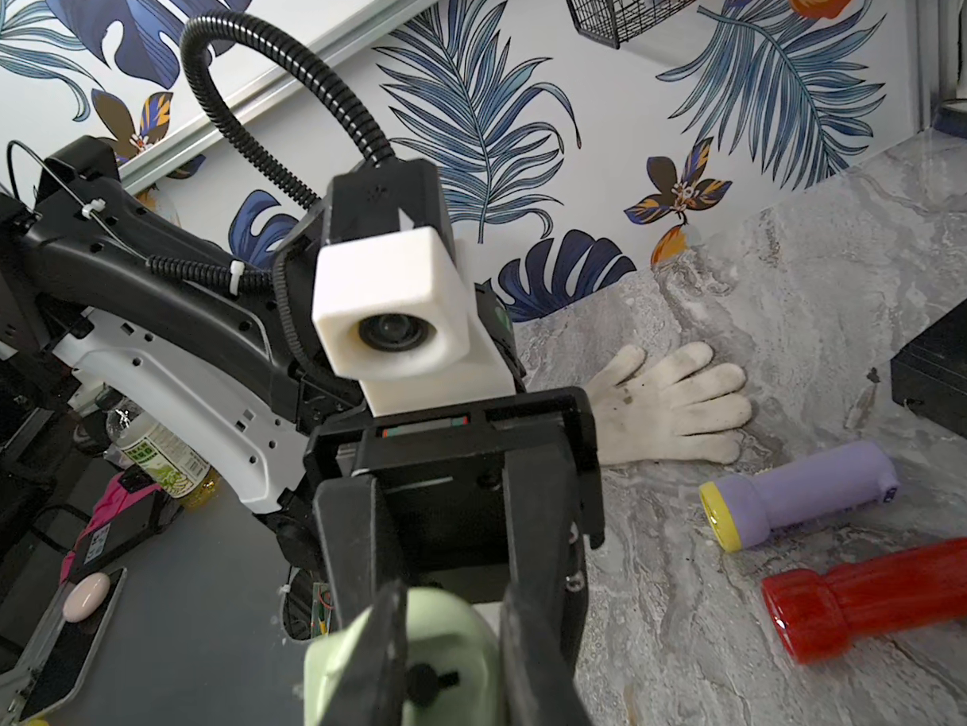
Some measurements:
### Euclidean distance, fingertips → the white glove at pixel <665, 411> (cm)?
44.3 cm

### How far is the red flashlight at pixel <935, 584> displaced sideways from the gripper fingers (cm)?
Right by 26.5 cm

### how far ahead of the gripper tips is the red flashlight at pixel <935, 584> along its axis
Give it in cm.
14.4 cm

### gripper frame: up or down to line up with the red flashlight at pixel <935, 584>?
Down

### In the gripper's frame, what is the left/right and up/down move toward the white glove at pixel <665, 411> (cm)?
Right by 18.8 cm, down by 20.7 cm

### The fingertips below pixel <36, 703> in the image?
No

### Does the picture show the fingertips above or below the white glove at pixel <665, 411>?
Below

